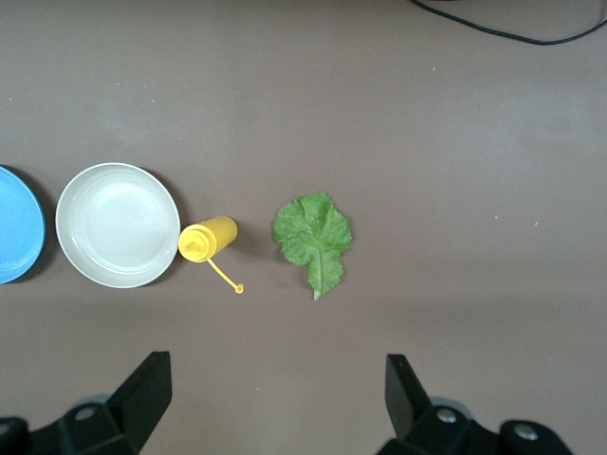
Someone wants to drag the yellow squeeze bottle to the blue plate seen at (22,218). Do they drag it right or left in the picture?
a) right
b) left

b)

Locate the green lettuce leaf first; is the blue plate seen at (22,218) on its left or right side in the image?
a) left
b) right

a)

The green lettuce leaf wider than 6cm?
a) No
b) Yes

b)

